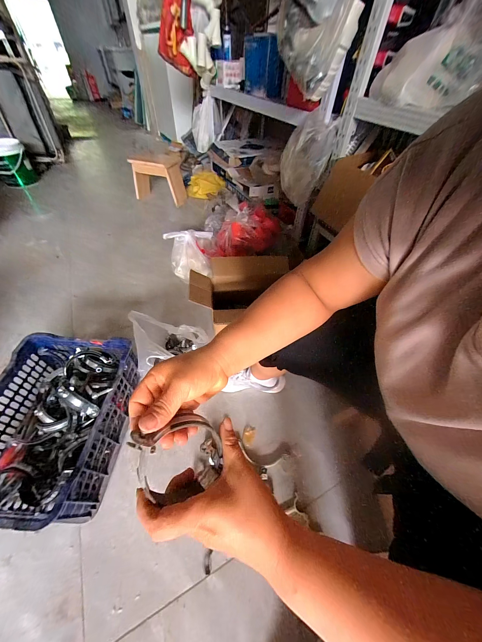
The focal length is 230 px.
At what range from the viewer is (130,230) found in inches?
58.76

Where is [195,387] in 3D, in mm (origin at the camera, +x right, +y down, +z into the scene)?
(-47, 70, 236)

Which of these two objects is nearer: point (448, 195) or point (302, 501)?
point (448, 195)

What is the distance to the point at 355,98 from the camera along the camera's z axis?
31.47 inches

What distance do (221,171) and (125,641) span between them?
238.6cm

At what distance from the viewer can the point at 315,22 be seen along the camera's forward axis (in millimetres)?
682

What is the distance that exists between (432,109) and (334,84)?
1.152 feet

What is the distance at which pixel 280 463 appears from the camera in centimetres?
64.2

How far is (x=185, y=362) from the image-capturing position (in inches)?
9.69

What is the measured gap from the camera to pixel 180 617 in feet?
1.536

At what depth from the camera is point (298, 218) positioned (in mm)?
1138

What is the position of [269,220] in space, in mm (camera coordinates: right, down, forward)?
(139, -497, 1126)

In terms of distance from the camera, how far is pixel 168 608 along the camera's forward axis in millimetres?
476

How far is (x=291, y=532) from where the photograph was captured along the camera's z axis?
191 mm

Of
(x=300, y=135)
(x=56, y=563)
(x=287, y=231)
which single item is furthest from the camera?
(x=287, y=231)

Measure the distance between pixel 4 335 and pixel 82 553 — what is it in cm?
87.7

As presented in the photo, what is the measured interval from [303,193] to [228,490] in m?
1.087

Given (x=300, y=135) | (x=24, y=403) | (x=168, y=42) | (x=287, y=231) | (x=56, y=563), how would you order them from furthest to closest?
(x=168, y=42)
(x=287, y=231)
(x=300, y=135)
(x=24, y=403)
(x=56, y=563)

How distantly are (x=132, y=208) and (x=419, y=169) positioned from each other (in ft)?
5.998

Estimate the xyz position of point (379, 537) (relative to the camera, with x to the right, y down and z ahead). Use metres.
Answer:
(0.309, 0.483, 0.509)

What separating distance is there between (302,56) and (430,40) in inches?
13.60

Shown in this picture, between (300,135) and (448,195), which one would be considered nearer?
(448,195)

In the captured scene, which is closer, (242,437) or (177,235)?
(242,437)
